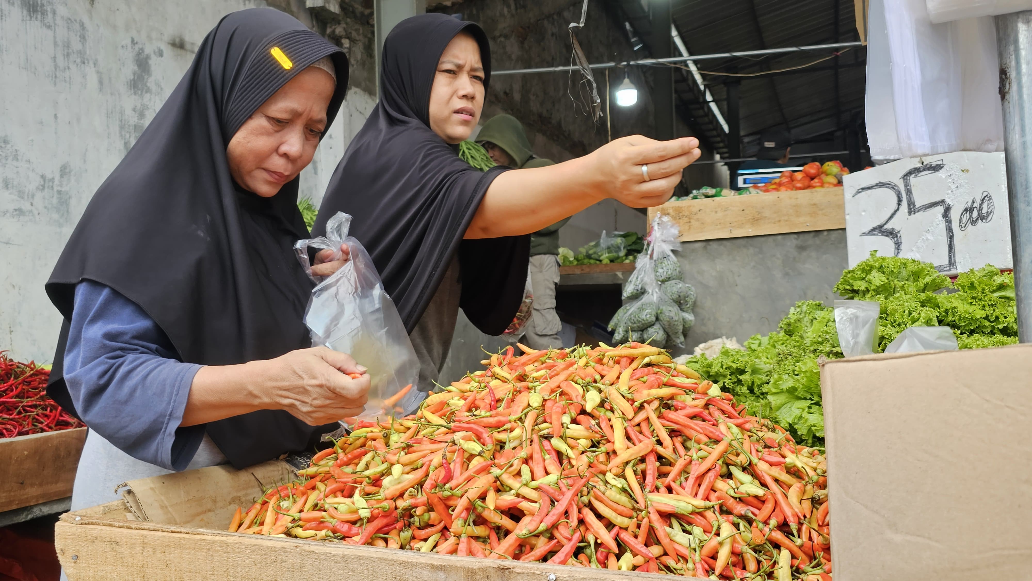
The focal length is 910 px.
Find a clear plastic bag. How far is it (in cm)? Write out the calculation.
Location: (360, 321)
Opposite edges: (321, 236), (404, 414)
Span in pixels = √((404 − 321)² + (414 − 236)²) = 196 px
Physical span ≈ 28.8 cm
Distance from the camera = focal length × physical span / span in pixels = 910 × 28.8 / 196 = 133.7 cm
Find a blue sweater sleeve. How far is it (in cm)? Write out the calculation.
Location: (128, 378)
Opposite edges: (79, 283), (178, 469)
Span in pixels = √((178 − 79)² + (469 − 283)²) = 211 px
Physical span ≈ 26.8 cm
Distance from the camera = focal length × physical span / span in pixels = 910 × 26.8 / 211 = 115.6 cm
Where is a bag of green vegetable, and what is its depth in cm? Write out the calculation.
Location: (649, 313)
Opposite edges: (642, 255), (655, 346)
Span in pixels = √((655 − 642)² + (346 − 255)²) = 92 px
Physical span ≈ 29.8 cm
Distance from the camera = focal length × physical span / span in pixels = 910 × 29.8 / 92 = 294.8 cm
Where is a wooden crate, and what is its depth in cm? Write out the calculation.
Location: (756, 215)
Opposite edges: (650, 221), (844, 209)
Span in pixels = √((844 − 650)² + (221 − 209)²) = 194 px
Physical span ≈ 60.2 cm
Distance from the camera = focal length × physical span / span in pixels = 910 × 60.2 / 194 = 282.4 cm
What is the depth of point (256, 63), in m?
1.264
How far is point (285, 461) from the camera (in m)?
1.390
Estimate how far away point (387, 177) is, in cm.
148.7
